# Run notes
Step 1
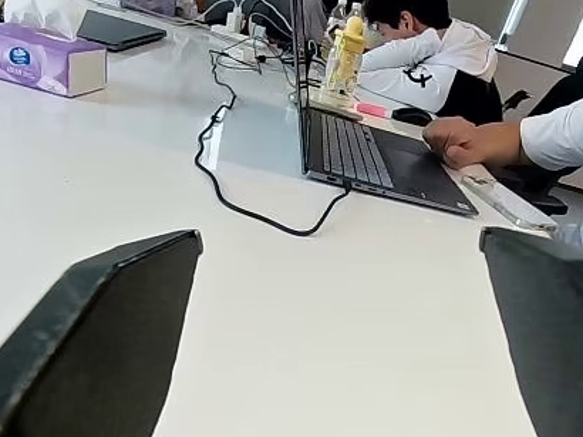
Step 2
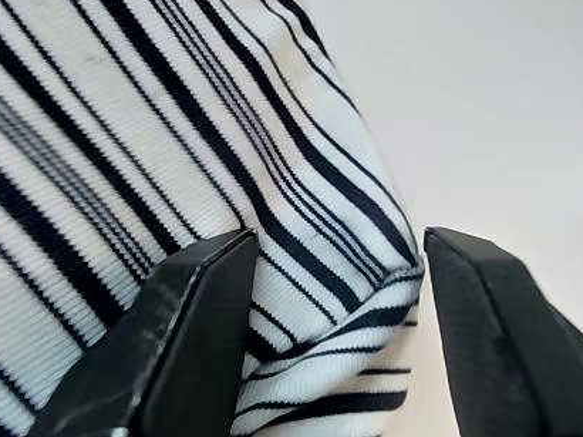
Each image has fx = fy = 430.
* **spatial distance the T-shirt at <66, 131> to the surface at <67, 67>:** 0.5 inches
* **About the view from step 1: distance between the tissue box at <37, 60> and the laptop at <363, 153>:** 18.3 inches
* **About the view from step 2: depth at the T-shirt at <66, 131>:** 3.4 inches
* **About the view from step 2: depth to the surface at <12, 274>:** 3.0 inches
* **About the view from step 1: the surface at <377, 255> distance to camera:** 17.0 inches
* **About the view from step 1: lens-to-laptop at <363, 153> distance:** 27.5 inches
